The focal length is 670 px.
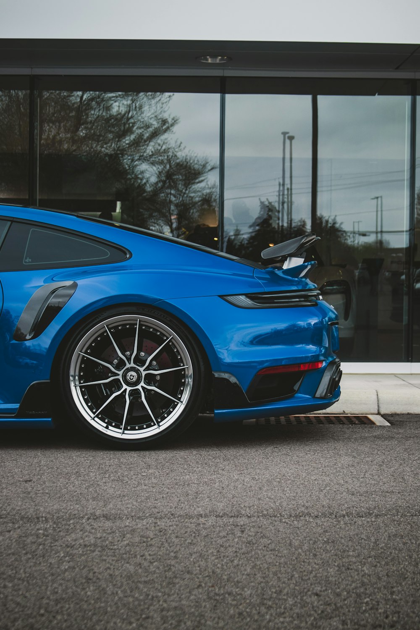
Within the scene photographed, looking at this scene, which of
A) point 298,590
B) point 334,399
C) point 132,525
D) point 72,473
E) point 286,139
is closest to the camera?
point 298,590

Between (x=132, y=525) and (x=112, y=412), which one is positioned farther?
(x=112, y=412)

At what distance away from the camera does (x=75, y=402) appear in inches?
148

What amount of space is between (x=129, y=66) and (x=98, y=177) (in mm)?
1393

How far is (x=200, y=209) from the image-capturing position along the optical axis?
8203mm

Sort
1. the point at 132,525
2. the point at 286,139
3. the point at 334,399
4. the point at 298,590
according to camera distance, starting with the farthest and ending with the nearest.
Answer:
1. the point at 286,139
2. the point at 334,399
3. the point at 132,525
4. the point at 298,590

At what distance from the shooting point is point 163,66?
26.4 feet

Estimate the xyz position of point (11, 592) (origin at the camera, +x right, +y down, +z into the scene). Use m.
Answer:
(-0.60, 0.84, 2.02)

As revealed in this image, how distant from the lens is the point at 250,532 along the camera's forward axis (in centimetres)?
252

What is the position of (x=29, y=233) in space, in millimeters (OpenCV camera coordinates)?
(-1089, -492, 4008)

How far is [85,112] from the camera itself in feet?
27.1

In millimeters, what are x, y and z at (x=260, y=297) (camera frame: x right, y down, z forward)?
(291, -103, 3852)

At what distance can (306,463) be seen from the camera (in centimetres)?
360

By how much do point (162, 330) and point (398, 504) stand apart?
1.61 metres

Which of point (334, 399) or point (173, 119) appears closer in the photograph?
point (334, 399)

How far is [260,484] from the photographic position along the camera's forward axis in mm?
3162

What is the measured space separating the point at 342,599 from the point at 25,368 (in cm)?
232

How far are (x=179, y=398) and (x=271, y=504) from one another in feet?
3.62

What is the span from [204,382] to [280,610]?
6.41ft

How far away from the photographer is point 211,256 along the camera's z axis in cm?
397

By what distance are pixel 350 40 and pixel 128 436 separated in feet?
17.0

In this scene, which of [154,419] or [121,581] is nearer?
[121,581]

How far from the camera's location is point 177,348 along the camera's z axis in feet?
12.5
